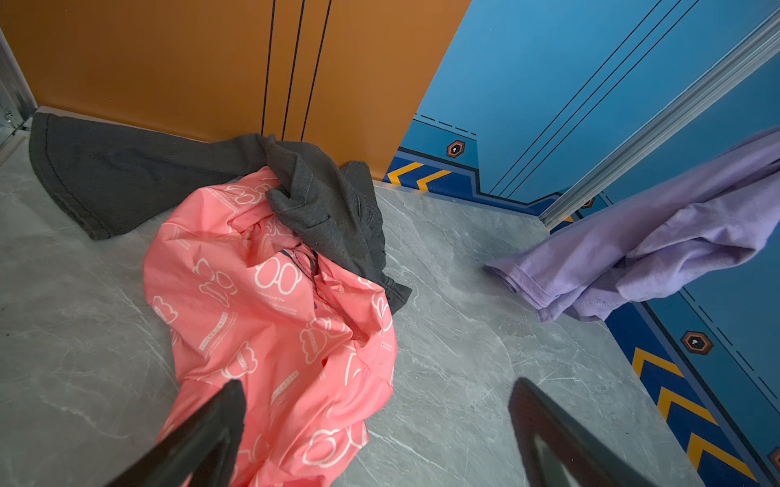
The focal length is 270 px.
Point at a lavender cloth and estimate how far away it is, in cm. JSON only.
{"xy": [694, 225], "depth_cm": 35.3}
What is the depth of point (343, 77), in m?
0.472
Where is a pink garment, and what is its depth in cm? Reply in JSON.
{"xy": [209, 276], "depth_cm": 23.2}
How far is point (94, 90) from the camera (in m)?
0.423
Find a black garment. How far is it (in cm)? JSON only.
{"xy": [115, 173], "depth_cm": 37.8}
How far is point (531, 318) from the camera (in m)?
0.573
